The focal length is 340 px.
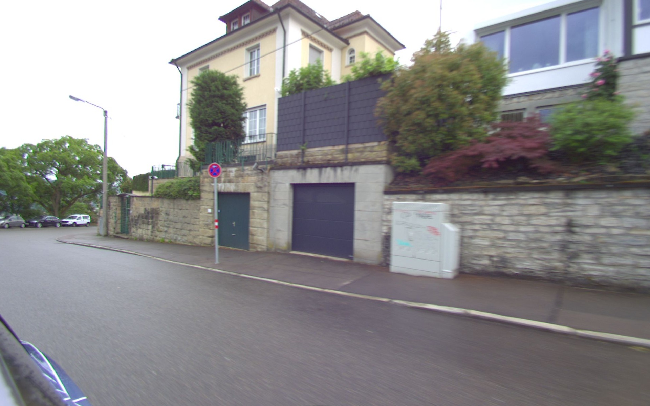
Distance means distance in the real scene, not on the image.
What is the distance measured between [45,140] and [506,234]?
60.4 meters

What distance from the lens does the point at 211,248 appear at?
43.1 feet

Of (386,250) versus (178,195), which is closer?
(386,250)

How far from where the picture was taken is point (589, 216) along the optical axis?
6187 mm

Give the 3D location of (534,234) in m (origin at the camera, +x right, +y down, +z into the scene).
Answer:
(4.29, 0.63, 6.74)

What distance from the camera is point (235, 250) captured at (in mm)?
12488

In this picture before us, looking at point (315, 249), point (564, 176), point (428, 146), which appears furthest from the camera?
point (315, 249)

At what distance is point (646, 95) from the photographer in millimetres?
8095

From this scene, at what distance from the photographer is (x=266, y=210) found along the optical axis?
1171cm

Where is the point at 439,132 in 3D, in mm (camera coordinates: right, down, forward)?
(2921, -1644, 8215)

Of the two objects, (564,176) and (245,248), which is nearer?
(564,176)

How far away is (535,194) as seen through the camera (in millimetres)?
6801

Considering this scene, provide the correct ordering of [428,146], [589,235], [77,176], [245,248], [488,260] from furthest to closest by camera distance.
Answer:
[77,176] > [245,248] > [428,146] > [488,260] > [589,235]

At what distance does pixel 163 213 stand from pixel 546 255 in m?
15.7

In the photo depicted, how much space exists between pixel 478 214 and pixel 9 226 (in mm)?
49934

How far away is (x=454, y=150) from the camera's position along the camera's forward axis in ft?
26.8

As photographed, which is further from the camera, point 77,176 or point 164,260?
point 77,176

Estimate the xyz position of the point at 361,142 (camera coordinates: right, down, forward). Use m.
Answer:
(1.18, -1.65, 9.67)

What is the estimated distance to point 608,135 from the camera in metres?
6.41

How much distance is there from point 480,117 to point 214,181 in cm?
992

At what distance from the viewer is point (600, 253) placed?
6.12m

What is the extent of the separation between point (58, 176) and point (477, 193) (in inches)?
2278

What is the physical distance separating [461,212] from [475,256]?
98 centimetres
